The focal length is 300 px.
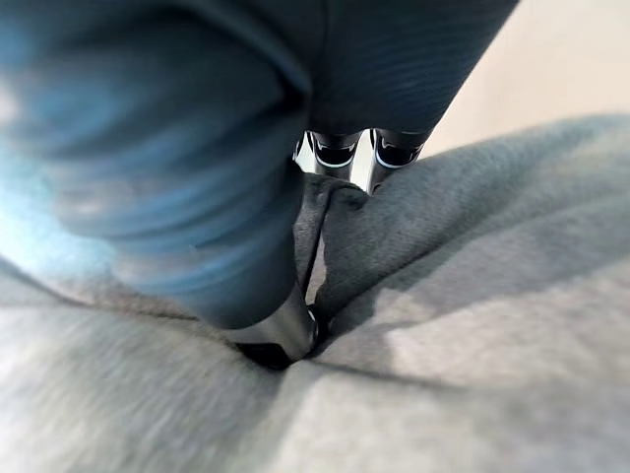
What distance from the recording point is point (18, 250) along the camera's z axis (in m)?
0.07

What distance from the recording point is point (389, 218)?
8.8cm

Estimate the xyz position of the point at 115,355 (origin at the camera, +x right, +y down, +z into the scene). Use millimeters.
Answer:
(-43, 24, 66)

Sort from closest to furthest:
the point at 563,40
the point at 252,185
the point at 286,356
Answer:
the point at 252,185
the point at 286,356
the point at 563,40

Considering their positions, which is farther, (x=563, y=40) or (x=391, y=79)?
(x=563, y=40)

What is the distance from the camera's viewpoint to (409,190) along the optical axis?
0.09 m

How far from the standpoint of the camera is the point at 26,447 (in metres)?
0.06

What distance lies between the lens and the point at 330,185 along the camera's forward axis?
0.366 ft

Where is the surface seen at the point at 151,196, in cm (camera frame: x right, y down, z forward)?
(-2.3, -0.8, 4.4)

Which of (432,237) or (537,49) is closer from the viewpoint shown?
(432,237)

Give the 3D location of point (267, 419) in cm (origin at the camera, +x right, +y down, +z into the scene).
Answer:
(-0.9, 3.6, 6.3)

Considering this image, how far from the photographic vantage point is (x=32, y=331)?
69 millimetres

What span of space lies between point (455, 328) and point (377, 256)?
1.21 inches

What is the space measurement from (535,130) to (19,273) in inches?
5.82

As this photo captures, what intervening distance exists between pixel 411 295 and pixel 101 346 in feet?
0.24

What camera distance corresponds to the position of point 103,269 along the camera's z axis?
6.9cm

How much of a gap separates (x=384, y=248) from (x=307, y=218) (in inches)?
1.30

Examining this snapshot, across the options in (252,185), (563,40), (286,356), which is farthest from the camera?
(563,40)

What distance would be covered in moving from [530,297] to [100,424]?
87 millimetres

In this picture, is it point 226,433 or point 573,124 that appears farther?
point 573,124

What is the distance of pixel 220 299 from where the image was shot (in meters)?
0.06

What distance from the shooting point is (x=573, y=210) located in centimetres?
6.6

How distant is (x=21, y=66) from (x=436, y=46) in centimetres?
6.7
